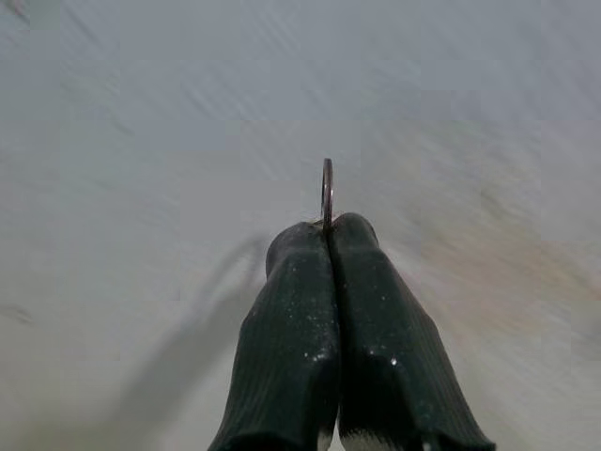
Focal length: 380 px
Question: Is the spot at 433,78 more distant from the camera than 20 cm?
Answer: no

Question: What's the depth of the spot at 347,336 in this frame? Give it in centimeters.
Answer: 6.1 cm or so.

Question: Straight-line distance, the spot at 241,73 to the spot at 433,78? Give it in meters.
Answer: The distance is about 0.055 m.

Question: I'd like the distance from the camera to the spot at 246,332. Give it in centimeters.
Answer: Its depth is about 6.2 cm.

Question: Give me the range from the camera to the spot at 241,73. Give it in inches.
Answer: Roughly 4.4 in.

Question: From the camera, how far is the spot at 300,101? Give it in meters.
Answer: Roughly 0.112 m.

